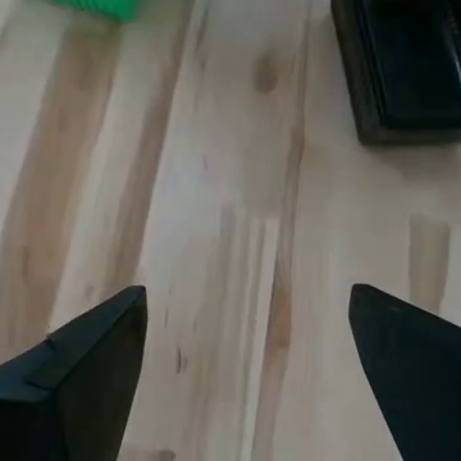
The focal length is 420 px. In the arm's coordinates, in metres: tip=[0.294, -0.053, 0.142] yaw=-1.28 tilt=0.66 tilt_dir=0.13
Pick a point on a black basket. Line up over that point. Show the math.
Black basket: pixel (446, 65)
Going straight down, the gripper lands at: (204, 339)
Gap right in the picture ≈ 0.196 m
Gap up in the picture ≈ 0.216 m
Picture right, in the arm's axes = (cos(yaw), sin(yaw)) = (cos(-1.28), sin(-1.28)) = (0.287, -0.958)
Picture up, in the arm's axes = (-sin(yaw), cos(yaw)) = (0.958, 0.287)
Move = gap right · picture right + gap up · picture up = 0.196 · (0.287, -0.958) + 0.216 · (0.958, 0.287) = (0.263, -0.126) m
Goal = tip + move = (0.294, -0.053) + (0.263, -0.126) = (0.557, -0.179) m
Distance to move = √(0.263² + (-0.126)²) = 0.292 m
Lined up already (within 0.02 m)? 0.292 ≥ 0.02, so no
